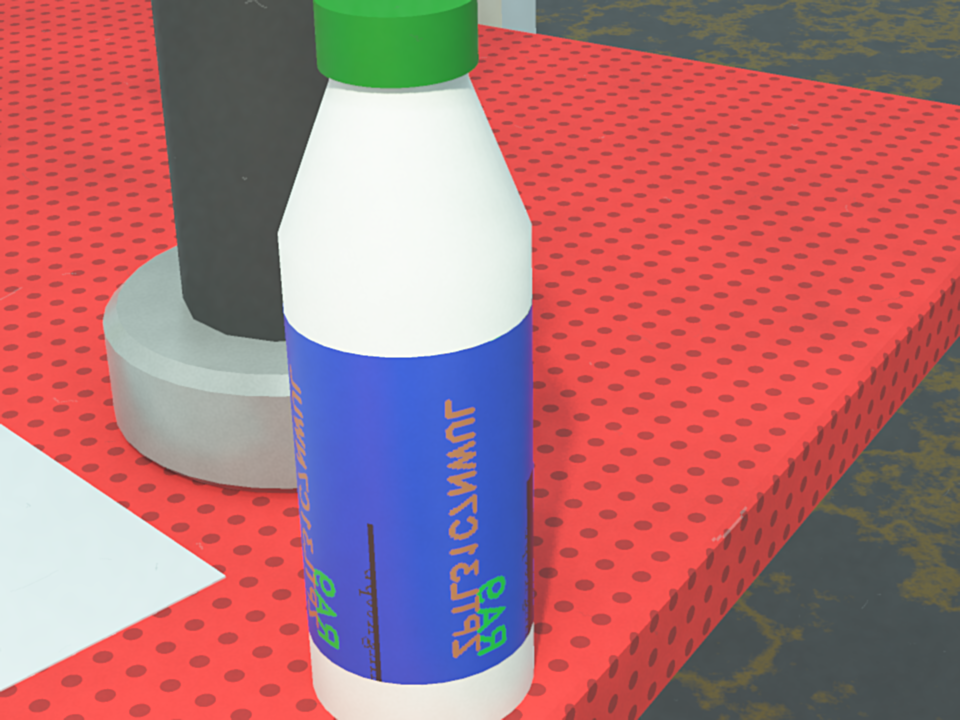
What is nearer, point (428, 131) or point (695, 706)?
point (428, 131)

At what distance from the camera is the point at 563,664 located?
1.298 feet

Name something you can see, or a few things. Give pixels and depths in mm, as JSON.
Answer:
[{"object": "bottle", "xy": [410, 374], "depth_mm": 332}]

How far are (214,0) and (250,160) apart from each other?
4.0 centimetres

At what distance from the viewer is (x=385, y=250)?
32.3 cm

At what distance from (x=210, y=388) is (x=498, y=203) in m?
0.140

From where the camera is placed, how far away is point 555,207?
0.626 meters

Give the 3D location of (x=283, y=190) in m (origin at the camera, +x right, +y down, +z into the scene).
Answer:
(-0.049, -0.042, 0.442)

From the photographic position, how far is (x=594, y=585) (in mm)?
422

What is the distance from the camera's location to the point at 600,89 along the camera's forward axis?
28.93 inches

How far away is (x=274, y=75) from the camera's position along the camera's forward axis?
0.428 m

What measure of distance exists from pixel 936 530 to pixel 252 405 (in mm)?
1614

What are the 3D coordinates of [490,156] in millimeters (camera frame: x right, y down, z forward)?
(2, -38, 331)

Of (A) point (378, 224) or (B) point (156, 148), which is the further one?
(B) point (156, 148)

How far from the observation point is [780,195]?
63.1 centimetres

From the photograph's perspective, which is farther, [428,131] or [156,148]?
[156,148]

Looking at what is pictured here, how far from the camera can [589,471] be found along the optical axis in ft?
1.536

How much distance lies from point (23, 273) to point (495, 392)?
289 millimetres
